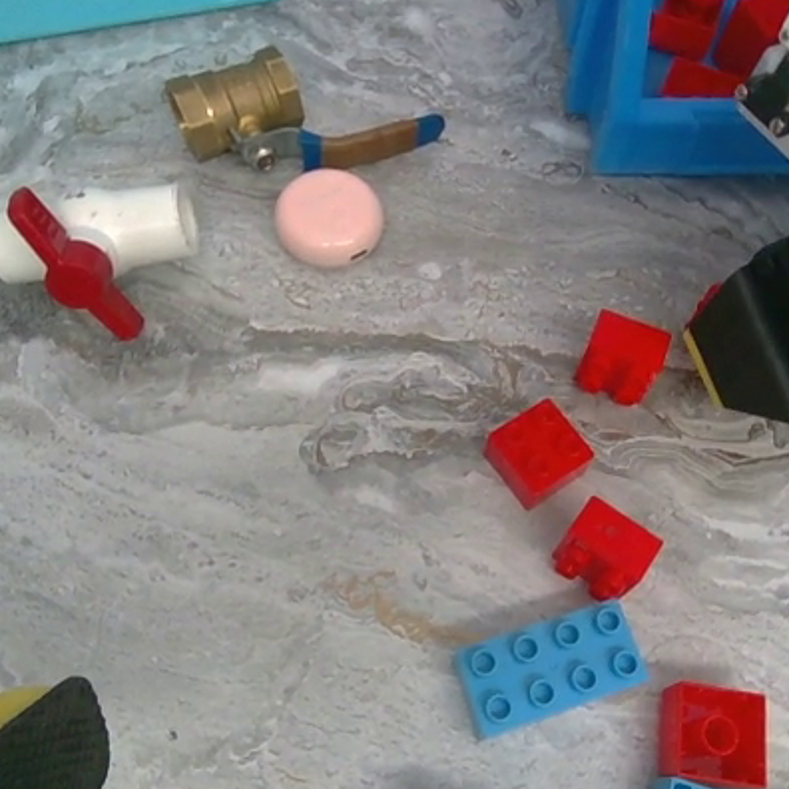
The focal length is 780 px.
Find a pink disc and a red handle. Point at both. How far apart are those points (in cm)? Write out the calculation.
Pink disc: pixel (329, 218), depth ≈ 35.1 cm
Red handle: pixel (78, 281), depth ≈ 30.1 cm
Offset across the image ≈ 9.7 cm
Depth offset = 35.1 - 30.1 = 5.0 cm
Straight-line distance = √(offset across the image² + depth offset²) = √(9.7² + 5.0²) = 10.9 cm
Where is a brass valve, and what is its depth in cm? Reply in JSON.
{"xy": [234, 104], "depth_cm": 35.9}
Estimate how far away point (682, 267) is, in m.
0.382
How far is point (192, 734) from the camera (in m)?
0.275
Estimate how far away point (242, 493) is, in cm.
31.4
